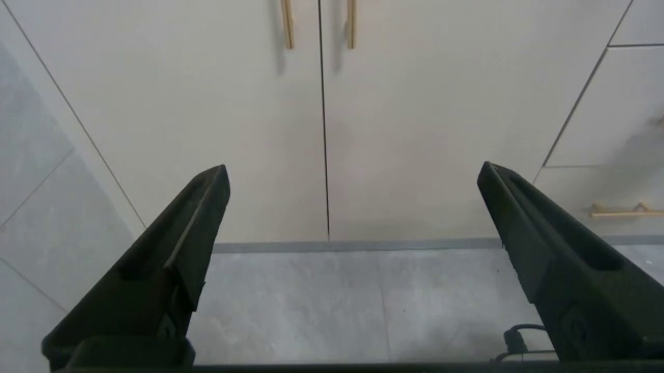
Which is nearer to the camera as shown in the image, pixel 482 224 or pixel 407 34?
pixel 407 34

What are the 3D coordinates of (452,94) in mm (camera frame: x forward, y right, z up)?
(518, 191, 148)

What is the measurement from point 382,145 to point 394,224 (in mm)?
216

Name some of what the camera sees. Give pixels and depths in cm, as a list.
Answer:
- matt cabinet doors [416, 114]: 54.2 cm

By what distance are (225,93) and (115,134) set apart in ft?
0.705

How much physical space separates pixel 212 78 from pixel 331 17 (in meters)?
0.195

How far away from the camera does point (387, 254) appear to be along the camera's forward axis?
0.858 metres

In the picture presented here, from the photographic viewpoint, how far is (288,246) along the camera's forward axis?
2.795ft

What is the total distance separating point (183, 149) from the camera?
1.930ft

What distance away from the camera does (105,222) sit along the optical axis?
0.658m

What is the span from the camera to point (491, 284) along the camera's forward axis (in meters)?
0.794

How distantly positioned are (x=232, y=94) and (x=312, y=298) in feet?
1.598

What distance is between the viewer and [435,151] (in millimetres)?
594

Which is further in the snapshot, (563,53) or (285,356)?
(285,356)

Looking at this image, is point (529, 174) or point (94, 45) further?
point (529, 174)

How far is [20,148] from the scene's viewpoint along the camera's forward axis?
49.2 centimetres

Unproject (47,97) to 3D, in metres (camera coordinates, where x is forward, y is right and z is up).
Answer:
(0.522, -0.437, 0.145)

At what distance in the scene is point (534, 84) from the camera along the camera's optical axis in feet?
1.663
